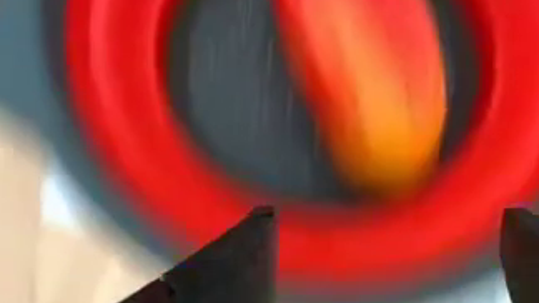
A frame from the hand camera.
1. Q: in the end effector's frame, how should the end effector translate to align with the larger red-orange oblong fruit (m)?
left by 0.003 metres, then up by 0.021 metres
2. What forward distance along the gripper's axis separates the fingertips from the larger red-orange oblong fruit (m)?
~0.103 metres
